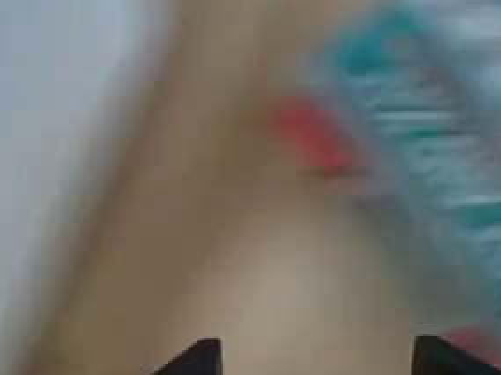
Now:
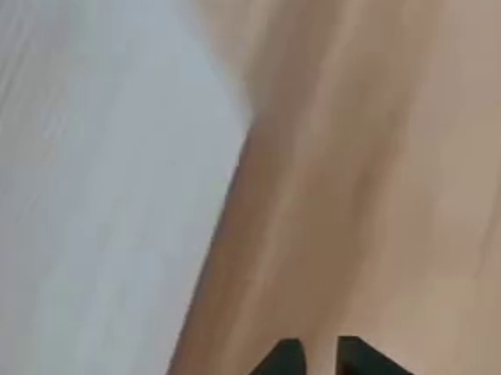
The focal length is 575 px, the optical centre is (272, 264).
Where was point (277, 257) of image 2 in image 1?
[169, 184]
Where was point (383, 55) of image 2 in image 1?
out of view
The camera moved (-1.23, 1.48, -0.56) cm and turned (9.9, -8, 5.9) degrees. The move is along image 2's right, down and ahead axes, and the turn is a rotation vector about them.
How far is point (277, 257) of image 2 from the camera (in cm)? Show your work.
Same point in image 1: (169, 184)
Lens distortion: small
With the camera's turn undone = (169, 184) rotated by (-9.9, 8, -5.9) degrees = (248, 291)
Disparity in y = 291 − 257 = 34 px
Pixels from centre = 291 − 264 = 27 px
Depth = (focal length × move down − pixels from centre × move ahead) / disparity = (575 × 1.48 − 27 × (-0.56)) / 34 = (851 − (-15.12)) / 34 = 866.12 / 34 = 25.5 cm
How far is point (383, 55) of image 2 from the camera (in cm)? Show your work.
Same point in image 1: out of view, so can't triangulate
Depth ≈ 25.7 cm
